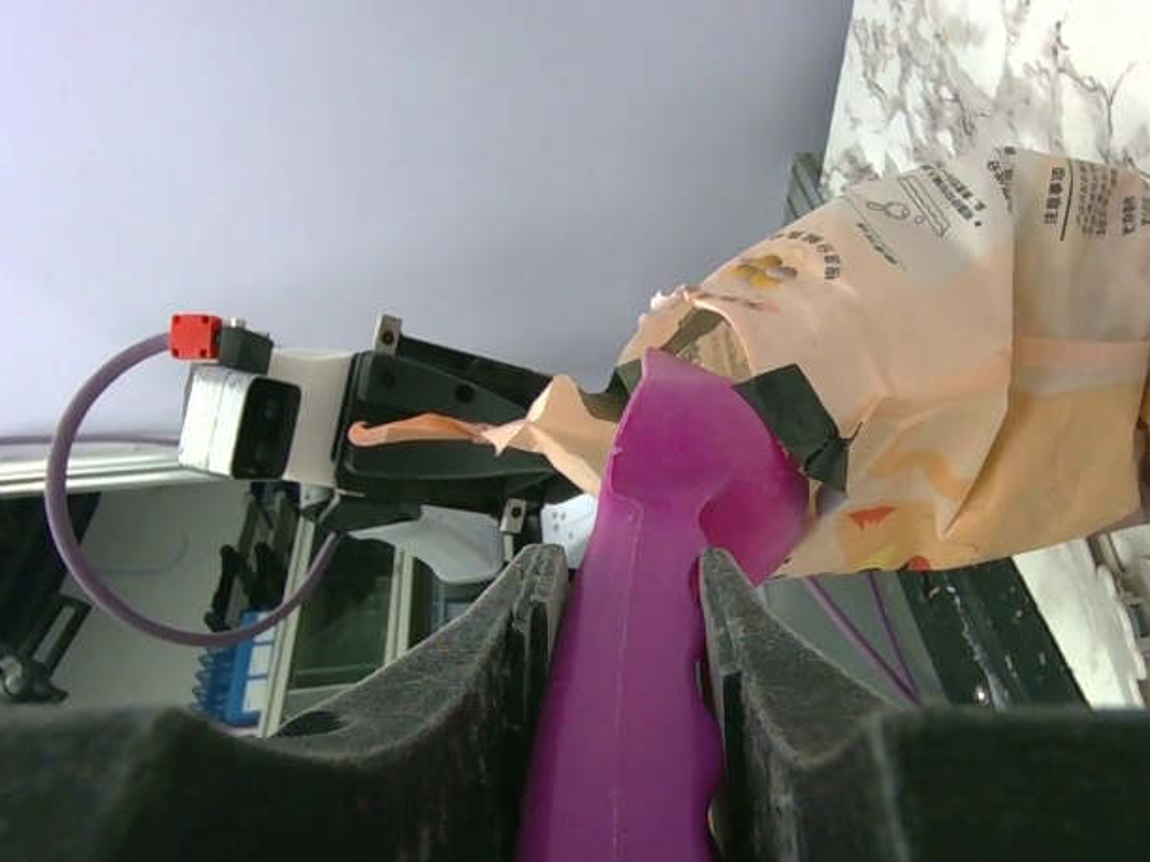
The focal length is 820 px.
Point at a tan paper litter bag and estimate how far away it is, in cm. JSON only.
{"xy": [1015, 366], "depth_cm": 25.0}
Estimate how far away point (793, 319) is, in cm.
21.2
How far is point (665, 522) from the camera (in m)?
0.150
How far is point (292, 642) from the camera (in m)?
2.411
